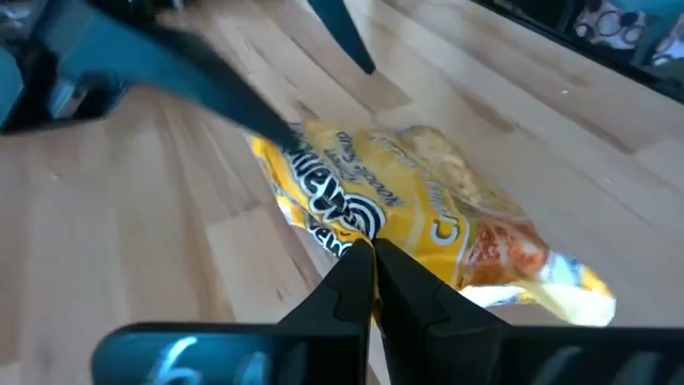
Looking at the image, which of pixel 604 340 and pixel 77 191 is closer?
pixel 604 340

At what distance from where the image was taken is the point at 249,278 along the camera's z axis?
0.172 metres

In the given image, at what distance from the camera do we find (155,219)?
197mm

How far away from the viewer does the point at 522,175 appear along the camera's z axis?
0.714ft

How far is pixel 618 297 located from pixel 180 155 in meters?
0.262

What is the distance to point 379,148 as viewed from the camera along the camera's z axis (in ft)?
0.513

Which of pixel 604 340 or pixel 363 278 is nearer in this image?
pixel 604 340

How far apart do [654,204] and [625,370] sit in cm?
22.6

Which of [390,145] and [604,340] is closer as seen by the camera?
[604,340]

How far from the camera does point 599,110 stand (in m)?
0.263

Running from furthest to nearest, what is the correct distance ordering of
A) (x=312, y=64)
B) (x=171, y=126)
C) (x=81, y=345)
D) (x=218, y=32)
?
(x=218, y=32) → (x=312, y=64) → (x=171, y=126) → (x=81, y=345)

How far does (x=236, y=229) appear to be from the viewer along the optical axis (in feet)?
0.629

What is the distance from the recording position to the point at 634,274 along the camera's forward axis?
0.565 feet

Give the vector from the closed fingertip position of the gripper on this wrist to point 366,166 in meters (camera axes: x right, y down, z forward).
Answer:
(-0.001, -0.031, 0.030)

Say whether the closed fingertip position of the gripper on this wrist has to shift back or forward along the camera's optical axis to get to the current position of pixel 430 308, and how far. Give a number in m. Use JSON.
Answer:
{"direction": "back", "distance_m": 0.046}

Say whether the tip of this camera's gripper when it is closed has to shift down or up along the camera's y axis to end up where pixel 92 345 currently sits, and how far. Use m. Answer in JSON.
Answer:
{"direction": "down", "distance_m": 0.047}

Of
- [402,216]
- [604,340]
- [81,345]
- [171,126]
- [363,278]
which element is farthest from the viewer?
[171,126]

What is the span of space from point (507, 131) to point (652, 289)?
12.6 cm

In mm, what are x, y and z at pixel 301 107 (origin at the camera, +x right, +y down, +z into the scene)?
(-33, -67, 266)

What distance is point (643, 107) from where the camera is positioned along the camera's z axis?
26.6 centimetres

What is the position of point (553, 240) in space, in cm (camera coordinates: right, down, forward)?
(11.3, 2.4, 18.6)

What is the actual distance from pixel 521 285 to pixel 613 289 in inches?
3.35

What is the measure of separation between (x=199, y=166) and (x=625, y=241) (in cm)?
25.4

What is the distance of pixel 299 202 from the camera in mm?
127

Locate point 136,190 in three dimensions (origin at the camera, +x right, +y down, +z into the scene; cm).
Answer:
(-12.8, -0.3, 21.1)

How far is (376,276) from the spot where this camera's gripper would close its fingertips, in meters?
0.021

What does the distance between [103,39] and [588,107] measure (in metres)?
0.309
